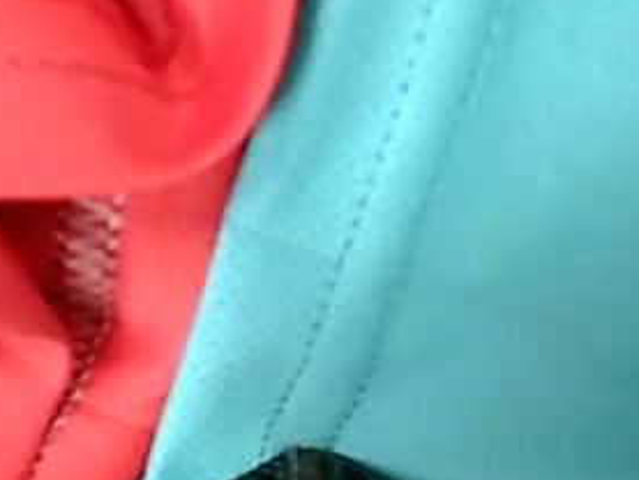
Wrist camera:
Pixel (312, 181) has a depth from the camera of 4.1 inches.
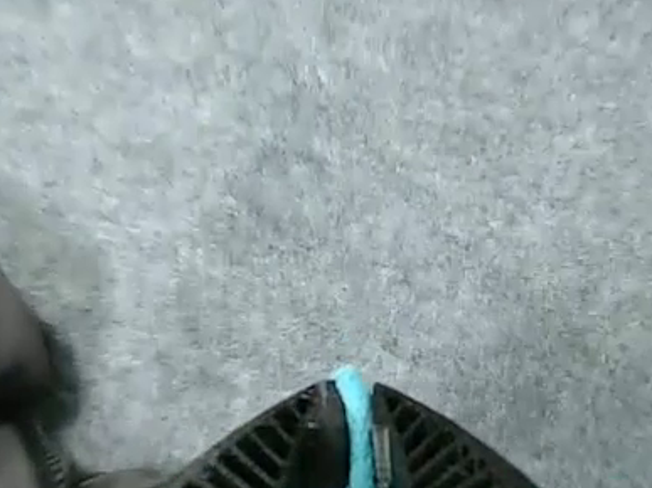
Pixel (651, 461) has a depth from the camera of 8.6 inches.
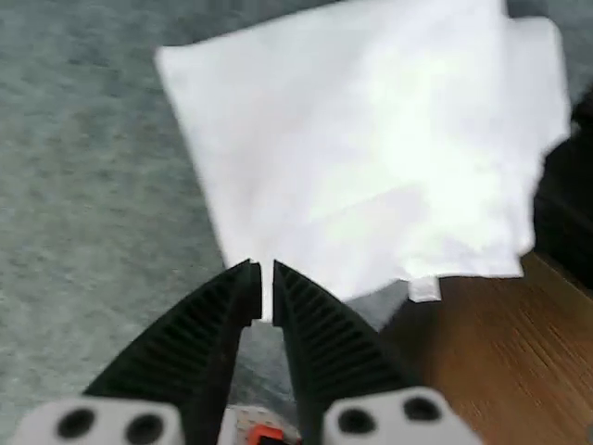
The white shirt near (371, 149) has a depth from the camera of 8.1 inches.
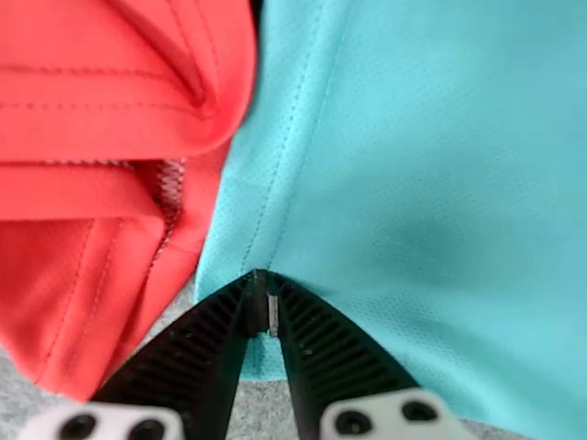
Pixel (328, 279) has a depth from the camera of 4.9 inches.
